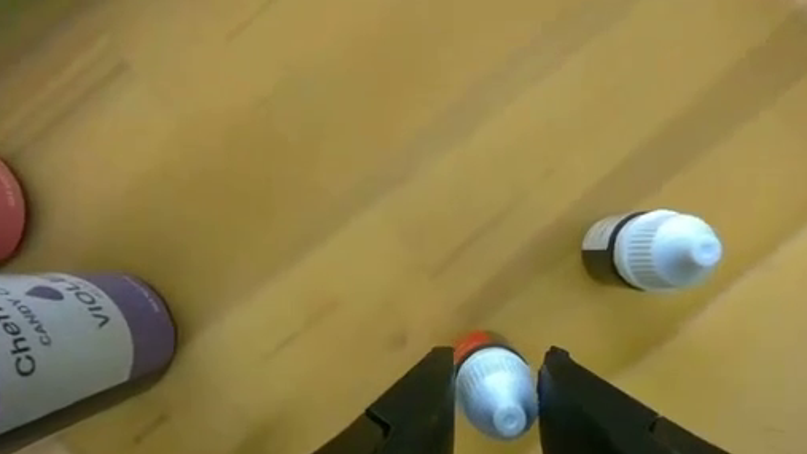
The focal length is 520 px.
<question>what depth is the taller purple bottle seen at (40, 340) at
Use a full sentence.</question>
<answer>The taller purple bottle seen at (40, 340) is at a depth of 9.1 centimetres.</answer>
<question>tool tip to the tiny food coloring bottle seen at (492, 387), distance please
Use a full sentence.</question>
<answer>The distance separating the tiny food coloring bottle seen at (492, 387) from the fingertips is 1.0 centimetres.</answer>
<question>Is the taller purple bottle seen at (40, 340) leftward or rightward of the gripper? Use a full sentence.</question>
<answer>To center on the taller purple bottle seen at (40, 340), the arm must translate left.</answer>
<question>up or down in the picture so the gripper points at the taller purple bottle seen at (40, 340)
Use a full sentence.</question>
<answer>Going by the hand-eye camera, the hand must shift toward the taller purple bottle seen at (40, 340) up.</answer>
